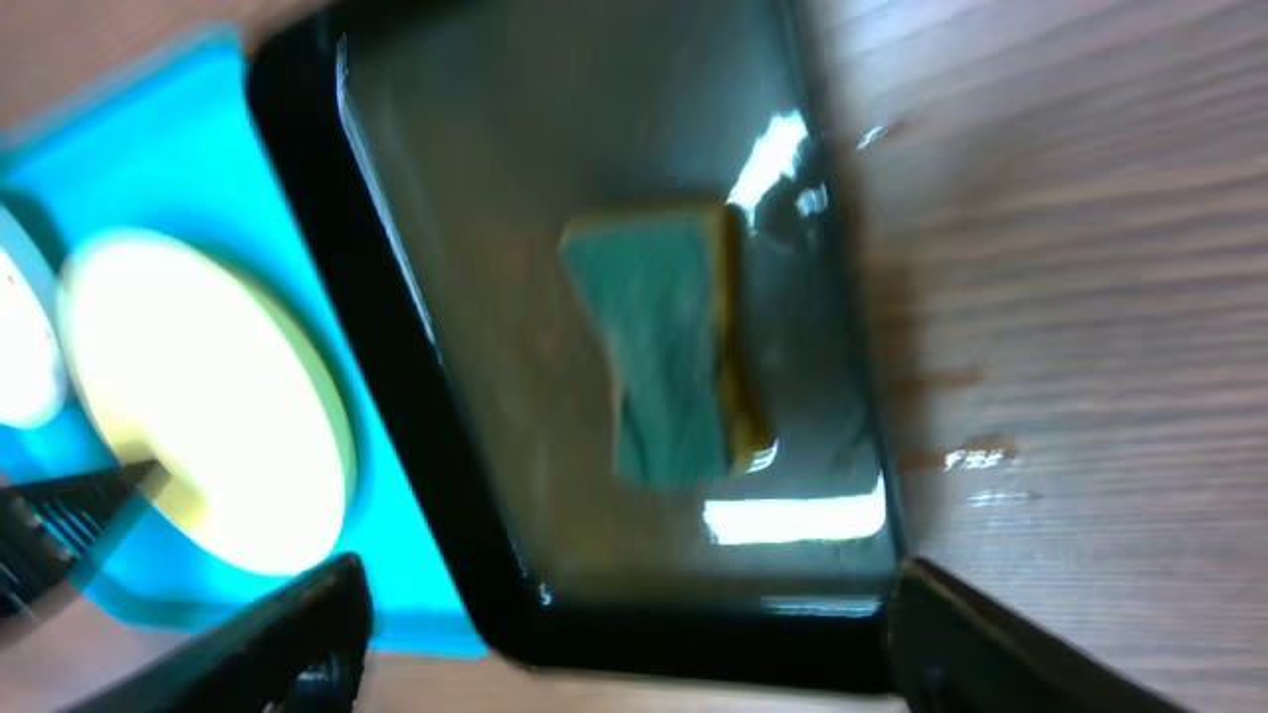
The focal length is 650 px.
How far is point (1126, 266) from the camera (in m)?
0.181
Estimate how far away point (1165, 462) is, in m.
0.195
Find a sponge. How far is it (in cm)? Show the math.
Position in the image: (648, 258)
Opposite edges: (645, 211), (687, 483)
Size in pixels = sqrt((687 - 645)**2 + (483 - 211)**2) = 275 px
True size ~ 9.3 cm
Depth = focal length * true size / size in pixels = 650 * 9.3 / 275 = 22.0 cm
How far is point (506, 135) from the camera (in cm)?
23.2
